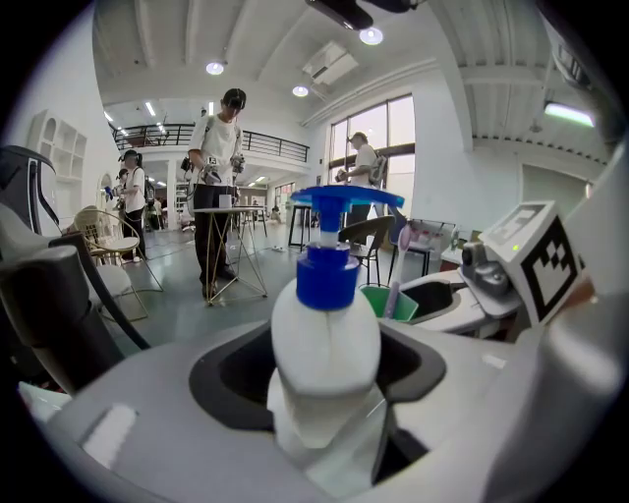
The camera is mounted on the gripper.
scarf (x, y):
Not in the image
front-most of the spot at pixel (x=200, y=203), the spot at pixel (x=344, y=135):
The spot at pixel (x=200, y=203)
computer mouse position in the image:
Not in view
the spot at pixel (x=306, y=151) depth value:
18.7 feet
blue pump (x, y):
(x=326, y=281)
